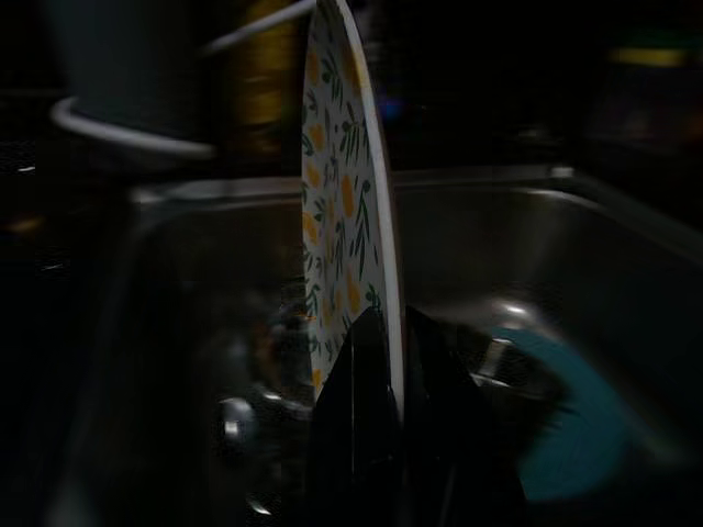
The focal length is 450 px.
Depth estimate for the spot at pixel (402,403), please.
7.5 centimeters or so.
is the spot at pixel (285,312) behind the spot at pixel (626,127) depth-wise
No.
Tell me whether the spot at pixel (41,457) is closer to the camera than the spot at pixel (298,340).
Yes.
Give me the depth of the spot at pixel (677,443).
41.8 centimeters.
